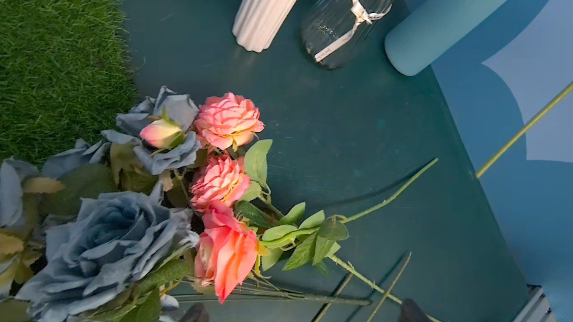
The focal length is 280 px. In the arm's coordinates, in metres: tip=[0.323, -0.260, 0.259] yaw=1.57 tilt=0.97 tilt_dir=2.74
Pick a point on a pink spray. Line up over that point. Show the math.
Pink spray: pixel (224, 177)
Going straight down, the gripper lands at: (186, 285)
Gap right in the picture ≈ 0.011 m
Gap up in the picture ≈ 0.088 m
Picture right, in the arm's axes = (cos(yaw), sin(yaw)) = (cos(1.57), sin(1.57)) = (0.001, 1.000)
Picture up, in the arm's axes = (-sin(yaw), cos(yaw)) = (-1.000, 0.001)
Move = gap right × picture right + gap up × picture up = 0.011 × (0.001, 1.000) + 0.088 × (-1.000, 0.001) = (-0.088, 0.011) m
Target = tip + move = (0.323, -0.260) + (-0.088, 0.011) = (0.235, -0.249) m
Length of the move = √((-0.088)² + 0.011²) = 0.089 m
Lined up to begin with (within 0.02 m)? 0.089 ≥ 0.02, so no
